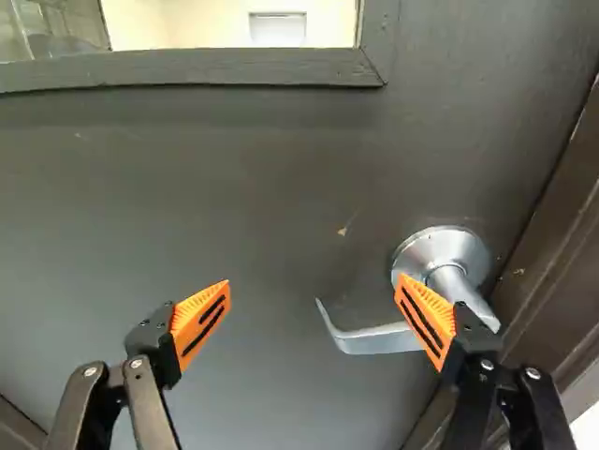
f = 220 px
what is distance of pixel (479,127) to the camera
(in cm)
15.5 centimeters
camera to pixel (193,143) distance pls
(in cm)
17.4 centimeters
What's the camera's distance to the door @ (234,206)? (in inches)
7.7 inches
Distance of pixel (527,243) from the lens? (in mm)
182 millimeters
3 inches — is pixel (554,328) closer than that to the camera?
nope
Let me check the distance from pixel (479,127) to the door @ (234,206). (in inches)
7.7 inches
